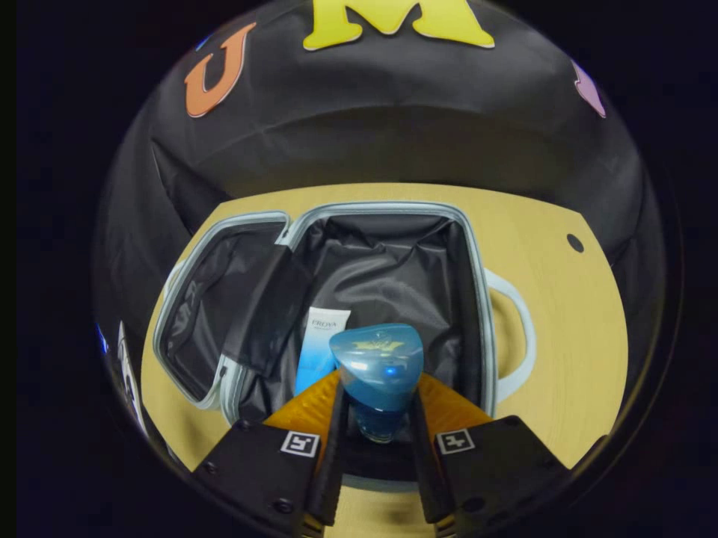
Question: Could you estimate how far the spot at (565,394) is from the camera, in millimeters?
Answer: 190 millimeters

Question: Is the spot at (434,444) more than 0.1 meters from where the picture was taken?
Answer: no

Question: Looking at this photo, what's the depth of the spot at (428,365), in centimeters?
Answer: 23.9 centimeters

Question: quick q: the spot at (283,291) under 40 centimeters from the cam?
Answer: yes

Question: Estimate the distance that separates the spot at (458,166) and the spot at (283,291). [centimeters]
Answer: 48.7 centimeters

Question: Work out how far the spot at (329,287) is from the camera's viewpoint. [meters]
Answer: 0.331 meters

